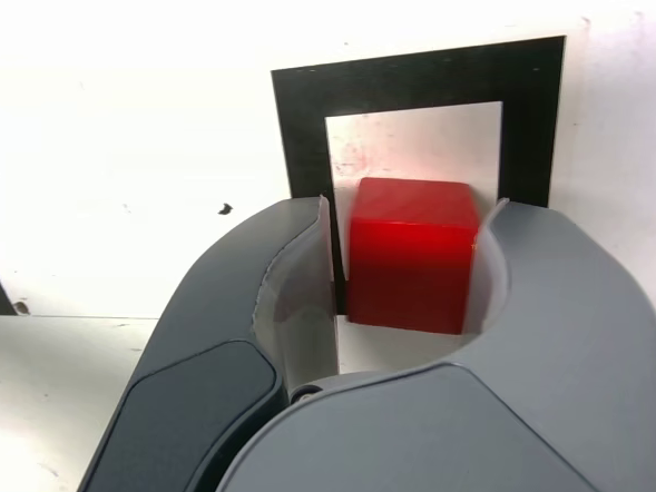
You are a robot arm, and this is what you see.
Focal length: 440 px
The distance from the camera to the point at (x=432, y=139) comes out to 0.158 metres.
Taking depth into account, the point at (x=260, y=101) and the point at (x=131, y=169) are 0.066 metres apart.
Taking depth into account, the point at (x=206, y=225) and the point at (x=400, y=361) are 0.109 metres apart.
Behind the point at (x=333, y=213), at a greater camera distance, sits the point at (x=400, y=361), by 0.028 metres.
From the viewpoint of this photo, the point at (x=131, y=169) is 0.184 metres away.
Looking through the camera, the point at (x=117, y=177) is about 0.188 metres away.
Out of the point at (x=260, y=101) and the point at (x=206, y=225), closest to the camera is the point at (x=260, y=101).
The segment joining the point at (x=117, y=177) and the point at (x=432, y=139) has a length of 0.134 metres.
